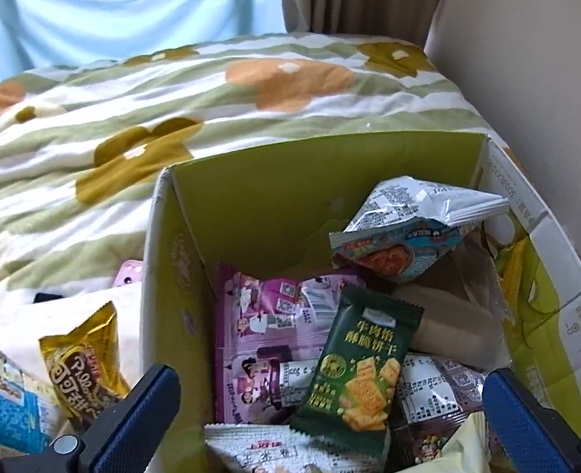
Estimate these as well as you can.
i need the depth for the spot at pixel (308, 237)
Roughly 11.7 inches.
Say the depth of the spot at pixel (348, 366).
Roughly 7.6 inches.
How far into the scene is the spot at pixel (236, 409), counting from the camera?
Roughly 8.0 inches.
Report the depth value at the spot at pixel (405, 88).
Roughly 32.7 inches.
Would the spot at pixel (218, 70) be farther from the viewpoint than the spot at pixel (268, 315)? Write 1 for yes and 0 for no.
1
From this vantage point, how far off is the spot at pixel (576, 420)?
Roughly 6.1 inches.
